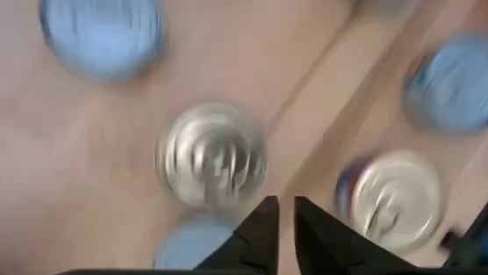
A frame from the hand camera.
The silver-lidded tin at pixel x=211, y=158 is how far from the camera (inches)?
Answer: 8.5 in
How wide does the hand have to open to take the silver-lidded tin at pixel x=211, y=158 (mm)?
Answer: 80 mm
